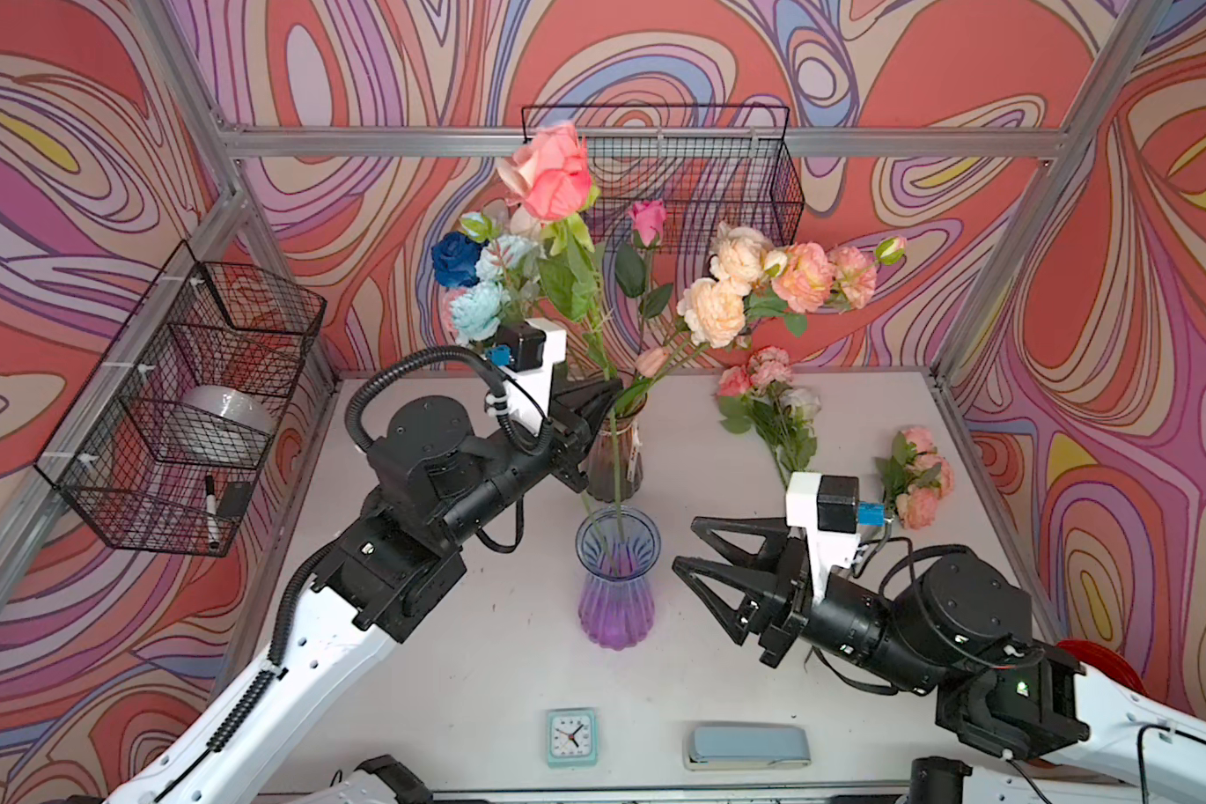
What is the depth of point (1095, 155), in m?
0.913
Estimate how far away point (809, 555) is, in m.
0.453
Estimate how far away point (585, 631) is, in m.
0.882
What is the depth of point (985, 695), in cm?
44.0
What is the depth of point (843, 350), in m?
1.273
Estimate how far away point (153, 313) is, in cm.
76.4
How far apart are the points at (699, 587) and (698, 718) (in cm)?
42.0
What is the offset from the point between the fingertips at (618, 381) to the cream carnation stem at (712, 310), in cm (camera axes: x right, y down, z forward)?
10.6, -8.9, 12.3
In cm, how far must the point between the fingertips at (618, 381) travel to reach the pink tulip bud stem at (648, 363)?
24.7
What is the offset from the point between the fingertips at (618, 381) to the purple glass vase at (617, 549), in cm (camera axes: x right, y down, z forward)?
0.2, 19.3, 22.5
